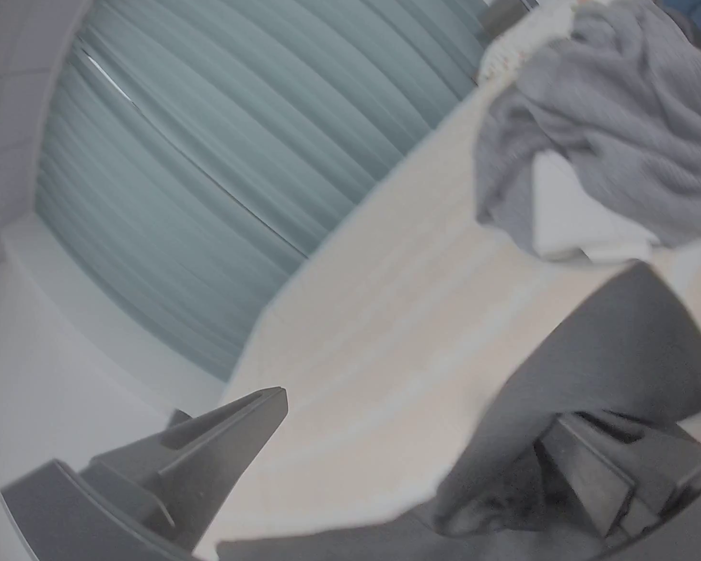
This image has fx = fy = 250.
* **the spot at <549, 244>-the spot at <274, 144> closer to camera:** spot at <549, 244>
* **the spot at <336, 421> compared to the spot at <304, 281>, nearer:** spot at <336, 421>
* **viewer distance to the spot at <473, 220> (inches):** 10.7
